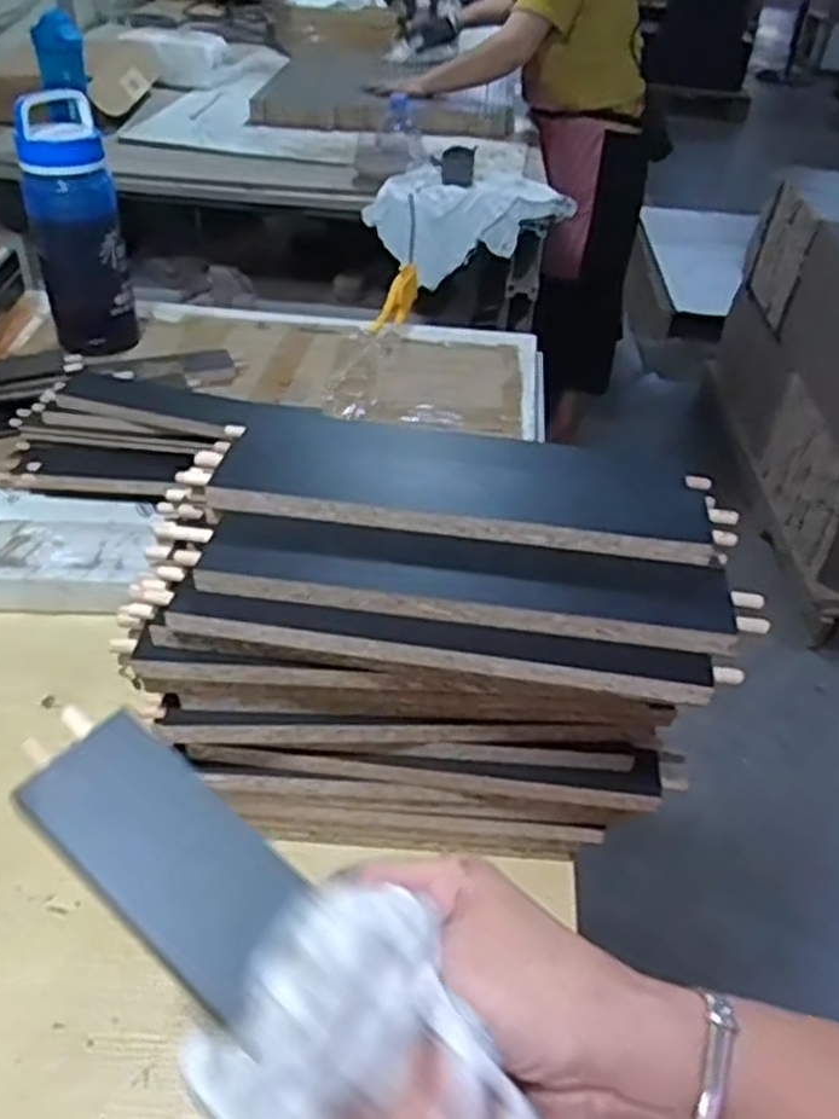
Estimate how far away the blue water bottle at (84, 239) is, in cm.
107.5
